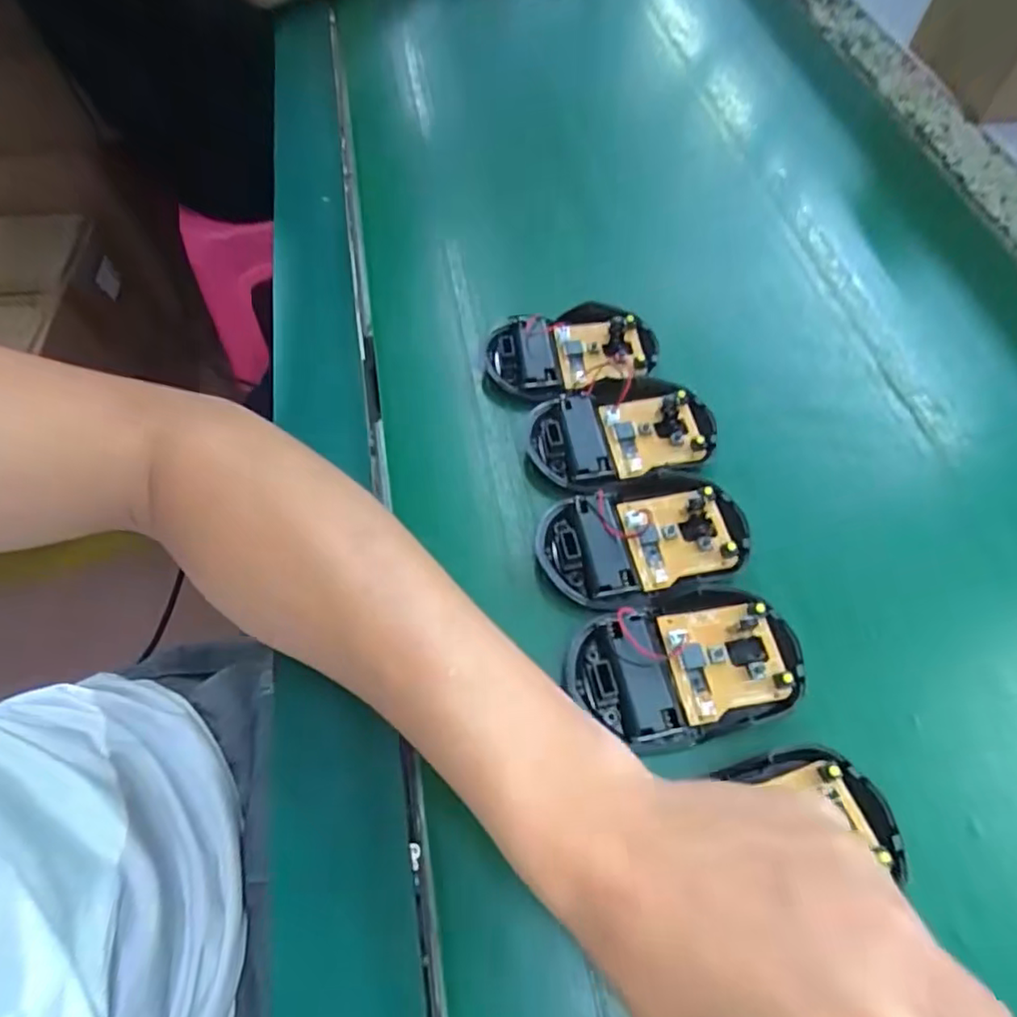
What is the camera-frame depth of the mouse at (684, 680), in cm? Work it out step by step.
Opposite edges: (572, 698), (796, 638)
True size across the line of sight ≈ 9.5 cm
Size in the image = √((796 − 572)² + (698 − 638)²) = 232 px
Focal length ≈ 620 px
Depth = focal length × true size ÷ size in the image = 620 × 9.5 ÷ 232 = 25.4 cm
